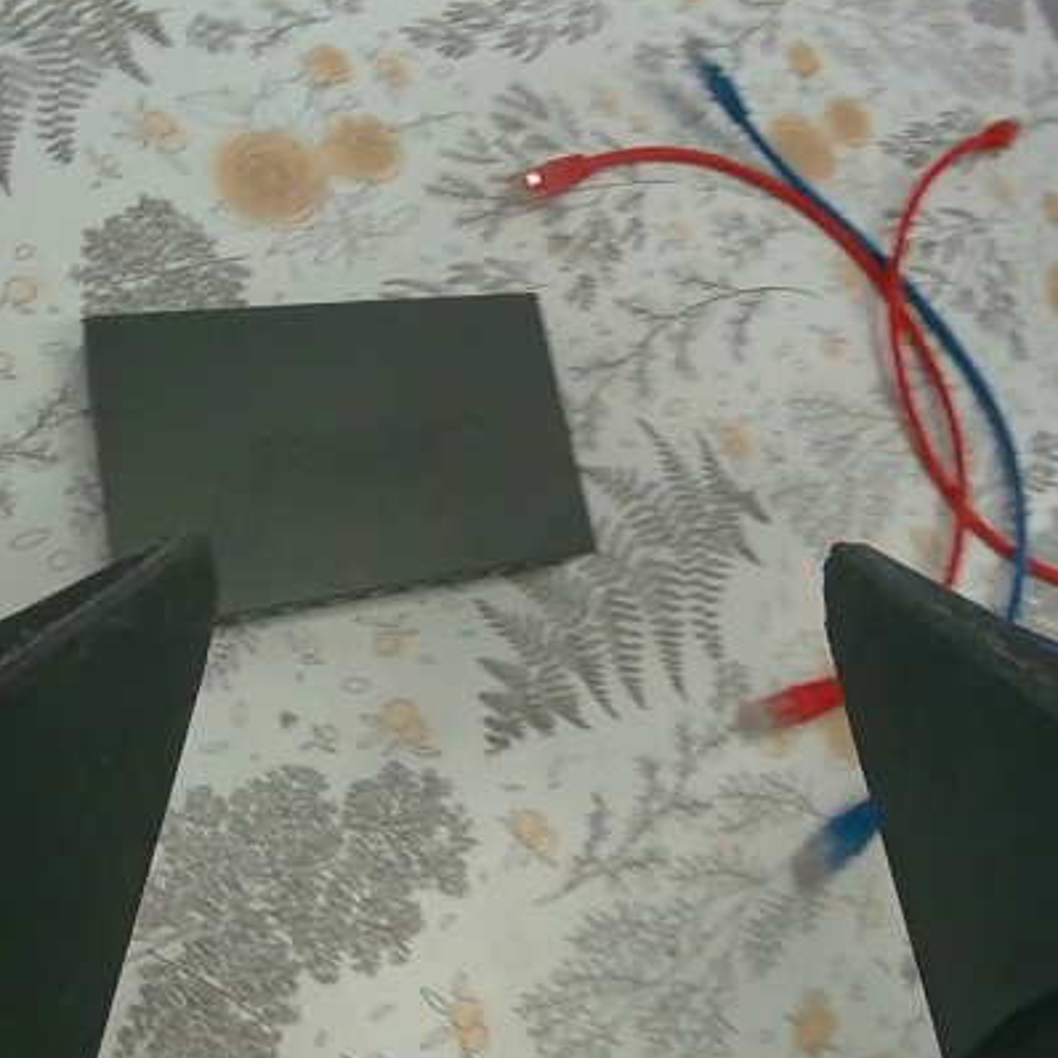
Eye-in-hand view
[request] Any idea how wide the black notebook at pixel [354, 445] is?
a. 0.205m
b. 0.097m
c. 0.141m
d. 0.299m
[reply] b.
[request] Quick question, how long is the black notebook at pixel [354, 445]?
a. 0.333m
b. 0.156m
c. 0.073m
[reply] b.
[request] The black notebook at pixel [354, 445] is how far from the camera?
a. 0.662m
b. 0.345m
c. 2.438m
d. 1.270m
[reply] b.
